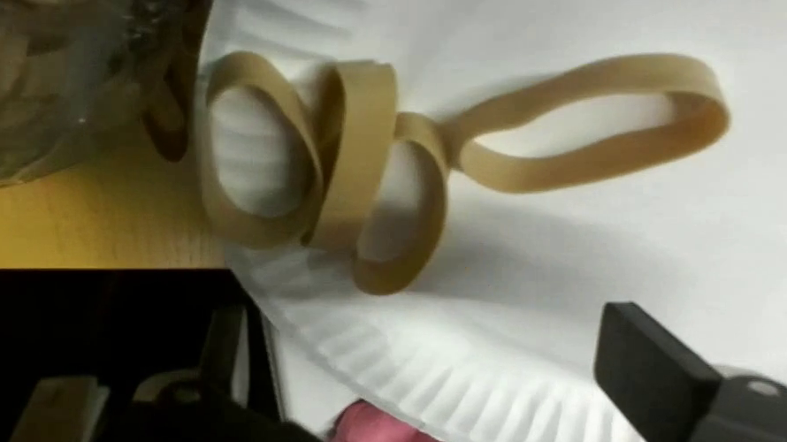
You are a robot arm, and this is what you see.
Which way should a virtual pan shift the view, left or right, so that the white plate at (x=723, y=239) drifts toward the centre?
Right.
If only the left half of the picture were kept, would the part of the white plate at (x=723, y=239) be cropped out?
Yes.
